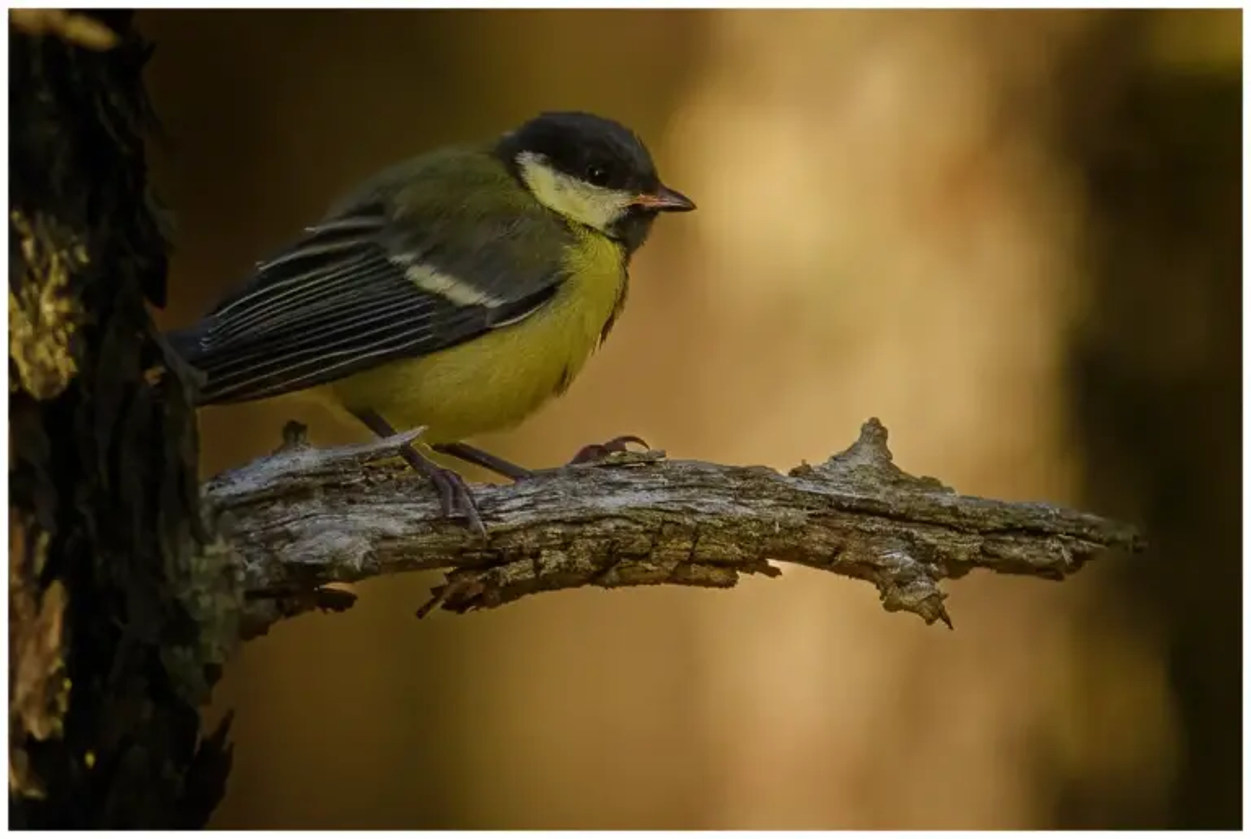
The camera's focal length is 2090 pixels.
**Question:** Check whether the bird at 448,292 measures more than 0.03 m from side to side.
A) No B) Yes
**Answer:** B) Yes

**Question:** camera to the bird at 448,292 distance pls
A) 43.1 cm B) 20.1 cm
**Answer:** A) 43.1 cm

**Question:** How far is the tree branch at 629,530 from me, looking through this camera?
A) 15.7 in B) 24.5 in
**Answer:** A) 15.7 in

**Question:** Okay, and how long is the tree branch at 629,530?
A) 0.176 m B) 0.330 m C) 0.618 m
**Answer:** A) 0.176 m

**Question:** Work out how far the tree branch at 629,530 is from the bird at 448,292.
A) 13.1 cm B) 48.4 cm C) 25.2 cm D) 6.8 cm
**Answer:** D) 6.8 cm

